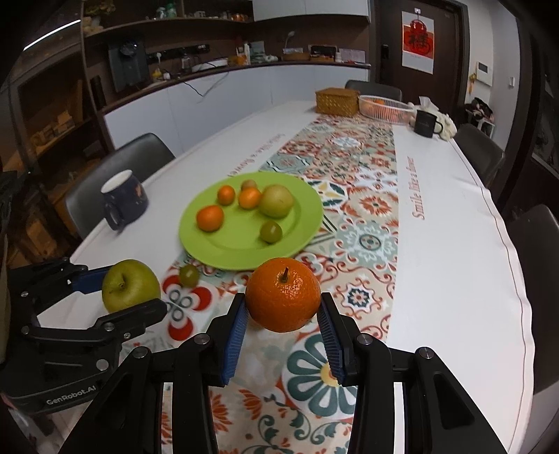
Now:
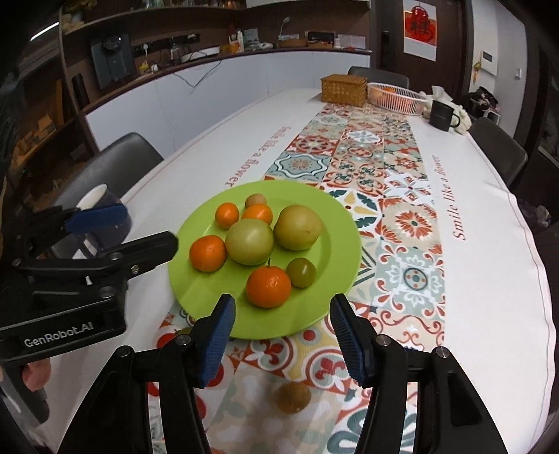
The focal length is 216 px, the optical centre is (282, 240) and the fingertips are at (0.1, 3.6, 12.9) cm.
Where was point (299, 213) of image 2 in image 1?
[276, 189]
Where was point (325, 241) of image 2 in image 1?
[297, 213]
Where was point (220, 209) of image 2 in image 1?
[221, 190]
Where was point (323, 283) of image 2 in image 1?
[290, 240]
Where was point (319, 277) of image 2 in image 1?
[286, 235]
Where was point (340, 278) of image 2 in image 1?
[303, 235]
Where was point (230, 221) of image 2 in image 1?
[228, 198]
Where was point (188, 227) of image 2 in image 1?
[196, 203]
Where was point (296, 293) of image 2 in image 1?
[266, 246]
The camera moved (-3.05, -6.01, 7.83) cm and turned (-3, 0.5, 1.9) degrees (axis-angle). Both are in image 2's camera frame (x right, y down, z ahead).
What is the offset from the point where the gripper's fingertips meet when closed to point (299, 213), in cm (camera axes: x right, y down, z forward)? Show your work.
Match in image 1: (276, 189)
Lens distortion: small
With the camera's turn undone = (276, 189) rotated by (3, -0.5, -1.9) degrees = (272, 177)
Disparity in y = 177 - 213 = -36 px
Pixels from centre = 177 - 240 = -63 px
Depth = (focal length · move down - pixels from centre · move ahead) / disparity = (216 · (-6.01) - (-63) · 7.83) / (-36) = (-1298.16 - (-493.29)) / (-36) = -804.87 / (-36) = 22.4 cm
Right of the camera = (x - centre x) · depth / focal length = (299 - 282) · 22.4 / 216 = 1.8 cm
Down from the camera = (y - centre y) · depth / focal length = (213 - 240) · 22.4 / 216 = -2.8 cm
From the fingertips = (right, down, depth) - fingertips = (1.8, -2.8, 22.4) - (0.1, 3.6, 12.9) = (1.7, -6.4, 9.5) cm
Would closing now pinch that exact spot? no
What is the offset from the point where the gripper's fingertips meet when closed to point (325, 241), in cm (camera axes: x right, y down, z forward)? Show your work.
Match in image 1: (297, 213)
Lens distortion: small
With the camera's turn undone = (297, 213) rotated by (3, -0.5, -1.9) degrees = (294, 201)
Disparity in y = 201 - 241 = -40 px
Pixels from centre = 201 - 240 = -39 px
Depth = (focal length · move down - pixels from centre · move ahead) / disparity = (216 · (-6.01) - (-39) · 7.83) / (-40) = (-1298.16 - (-305.37)) / (-40) = -992.79 / (-40) = 24.8 cm
Right of the camera = (x - centre x) · depth / focal length = (325 - 282) · 24.8 / 216 = 4.9 cm
Down from the camera = (y - centre y) · depth / focal length = (241 - 240) · 24.8 / 216 = 0.1 cm
From the fingertips = (right, down, depth) - fingertips = (4.9, 0.1, 24.8) - (0.1, 3.6, 12.9) = (4.8, -3.5, 11.9) cm
Would closing now pinch that exact spot? no
